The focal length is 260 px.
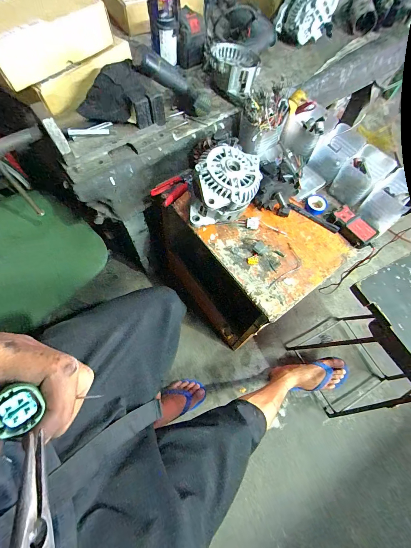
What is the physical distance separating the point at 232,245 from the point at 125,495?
47.6 cm

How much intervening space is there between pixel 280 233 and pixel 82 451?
553mm

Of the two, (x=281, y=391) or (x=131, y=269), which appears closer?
(x=281, y=391)

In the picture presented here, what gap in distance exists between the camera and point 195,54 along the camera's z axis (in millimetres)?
744

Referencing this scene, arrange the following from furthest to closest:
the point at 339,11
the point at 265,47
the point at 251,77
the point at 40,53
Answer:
the point at 339,11
the point at 265,47
the point at 251,77
the point at 40,53

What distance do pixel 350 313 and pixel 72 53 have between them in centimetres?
122.5

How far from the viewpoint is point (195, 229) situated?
61.9 centimetres

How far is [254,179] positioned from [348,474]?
1.047 m

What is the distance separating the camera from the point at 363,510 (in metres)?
0.845

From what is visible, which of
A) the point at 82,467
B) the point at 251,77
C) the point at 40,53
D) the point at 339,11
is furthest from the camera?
the point at 339,11

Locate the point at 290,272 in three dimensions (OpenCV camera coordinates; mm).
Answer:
(191, -3, 582)

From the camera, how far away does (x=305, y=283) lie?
1.884 feet

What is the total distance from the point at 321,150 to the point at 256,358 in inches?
28.15

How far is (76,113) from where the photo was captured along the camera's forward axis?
0.558 metres

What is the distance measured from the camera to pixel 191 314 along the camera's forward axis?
1.028 meters

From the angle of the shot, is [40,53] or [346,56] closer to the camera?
[40,53]

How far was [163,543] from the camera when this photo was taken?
0.311 meters

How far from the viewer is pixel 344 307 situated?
3.571 feet

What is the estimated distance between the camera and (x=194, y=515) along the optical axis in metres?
0.355

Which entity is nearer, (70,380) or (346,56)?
(70,380)

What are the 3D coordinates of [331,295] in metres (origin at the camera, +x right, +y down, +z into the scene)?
(0.532, 0.091, 1.093)

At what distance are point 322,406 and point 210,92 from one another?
108.1 centimetres

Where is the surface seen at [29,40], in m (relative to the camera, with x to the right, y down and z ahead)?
(-0.364, -0.480, 0.535)
